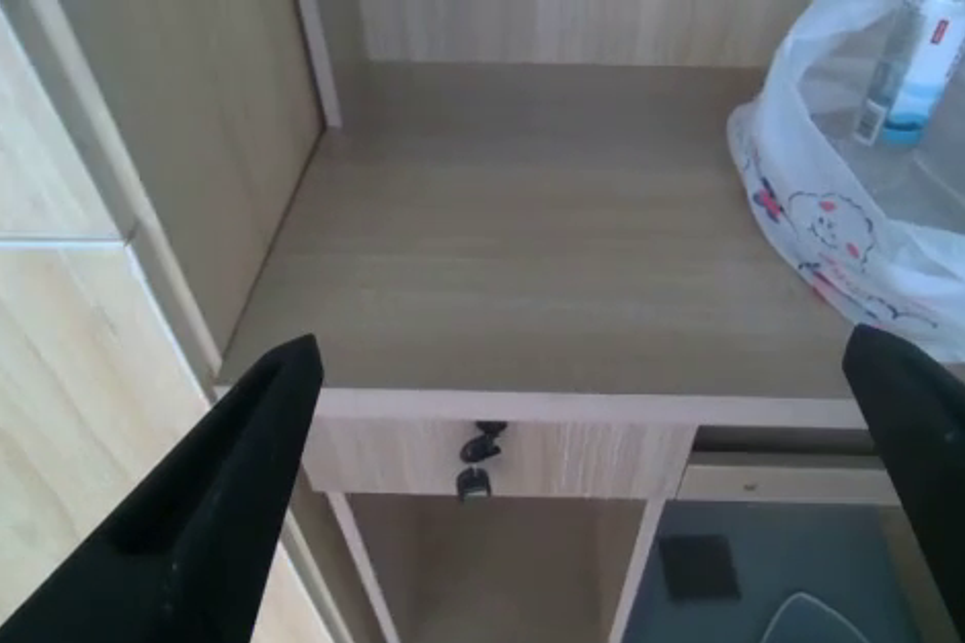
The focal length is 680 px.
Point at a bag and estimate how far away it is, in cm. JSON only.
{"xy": [920, 233], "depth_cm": 40.1}
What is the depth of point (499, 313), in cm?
47.7
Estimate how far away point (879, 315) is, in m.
0.453
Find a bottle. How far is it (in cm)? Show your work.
Pixel: (931, 29)
Edges: (884, 52), (947, 83)
Size in the image = √((947 - 884)² + (83 - 52)²) = 70 px
True size ≈ 5.2 cm
Depth = focal length · true size / size in the image = 680 · 5.2 / 70 = 50.5 cm
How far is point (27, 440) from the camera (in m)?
0.481
